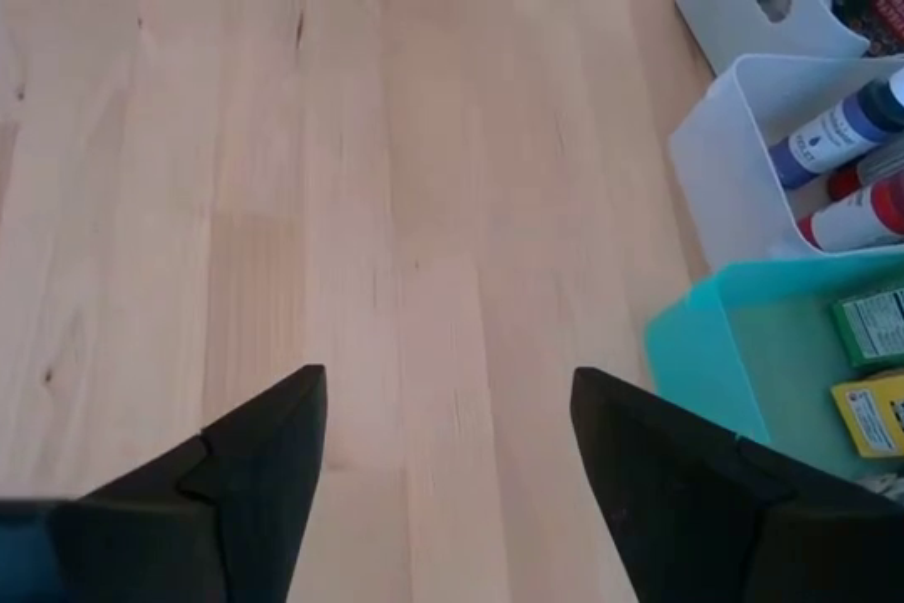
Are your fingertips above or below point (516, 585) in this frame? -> above
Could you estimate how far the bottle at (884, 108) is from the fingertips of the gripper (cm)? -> 35.7 cm
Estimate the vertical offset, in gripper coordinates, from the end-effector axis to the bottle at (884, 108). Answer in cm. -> up 4.9 cm
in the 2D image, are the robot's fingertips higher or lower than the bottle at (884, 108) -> lower
